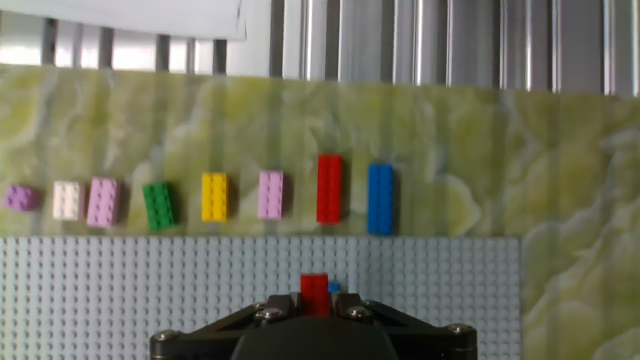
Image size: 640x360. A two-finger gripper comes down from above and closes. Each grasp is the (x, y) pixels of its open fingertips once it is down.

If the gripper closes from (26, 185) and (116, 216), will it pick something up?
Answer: No

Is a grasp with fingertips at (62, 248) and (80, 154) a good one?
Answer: Yes

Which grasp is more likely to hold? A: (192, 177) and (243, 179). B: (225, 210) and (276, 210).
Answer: A

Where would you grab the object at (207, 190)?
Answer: [[188, 198], [245, 197]]

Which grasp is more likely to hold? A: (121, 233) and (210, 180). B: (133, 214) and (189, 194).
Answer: B

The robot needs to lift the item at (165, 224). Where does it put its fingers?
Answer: [[132, 211], [190, 200]]

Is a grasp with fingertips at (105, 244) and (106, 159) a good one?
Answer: Yes

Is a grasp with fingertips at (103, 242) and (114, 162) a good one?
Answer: Yes

